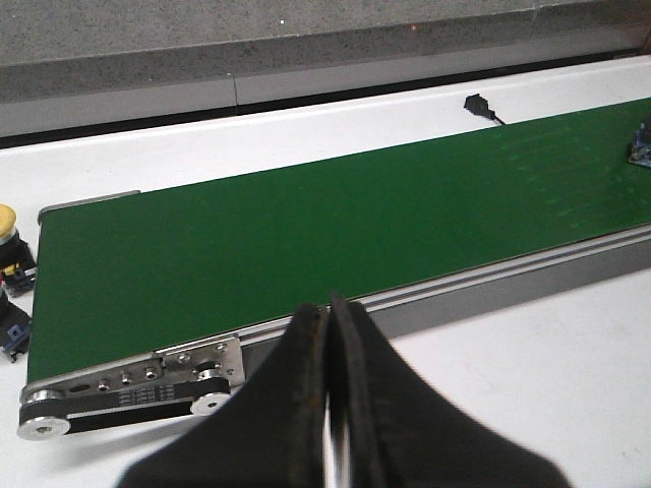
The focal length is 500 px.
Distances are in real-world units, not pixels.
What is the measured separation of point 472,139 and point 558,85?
0.273m

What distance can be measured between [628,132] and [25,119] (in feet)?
2.025

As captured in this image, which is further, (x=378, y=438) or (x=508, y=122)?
(x=508, y=122)

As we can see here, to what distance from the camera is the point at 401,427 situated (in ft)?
0.222

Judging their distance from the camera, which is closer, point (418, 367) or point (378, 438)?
point (378, 438)

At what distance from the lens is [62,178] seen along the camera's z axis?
52.3cm

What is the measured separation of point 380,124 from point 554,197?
0.777 ft

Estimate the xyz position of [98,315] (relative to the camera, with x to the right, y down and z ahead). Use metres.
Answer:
(-0.153, 0.063, 0.336)

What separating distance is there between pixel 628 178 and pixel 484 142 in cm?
12.4

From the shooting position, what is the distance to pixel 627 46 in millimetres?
715

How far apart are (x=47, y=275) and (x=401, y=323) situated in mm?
265

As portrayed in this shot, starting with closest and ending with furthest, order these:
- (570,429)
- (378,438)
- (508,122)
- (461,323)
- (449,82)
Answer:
(378,438)
(570,429)
(461,323)
(508,122)
(449,82)

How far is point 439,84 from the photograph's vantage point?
665mm

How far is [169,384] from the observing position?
0.323 m

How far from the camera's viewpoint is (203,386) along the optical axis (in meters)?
0.329

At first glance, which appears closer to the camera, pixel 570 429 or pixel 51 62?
pixel 570 429

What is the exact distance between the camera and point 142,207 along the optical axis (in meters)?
0.404

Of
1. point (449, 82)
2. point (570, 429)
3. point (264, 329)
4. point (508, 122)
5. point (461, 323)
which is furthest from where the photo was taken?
point (449, 82)

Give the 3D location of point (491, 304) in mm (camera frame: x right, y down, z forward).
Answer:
(139, 70, 421)

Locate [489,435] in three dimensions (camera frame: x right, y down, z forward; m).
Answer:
(0.021, 0.028, 0.066)

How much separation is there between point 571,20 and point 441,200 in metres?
0.391

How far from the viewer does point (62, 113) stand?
1.802 feet

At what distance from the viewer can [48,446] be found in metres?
0.346
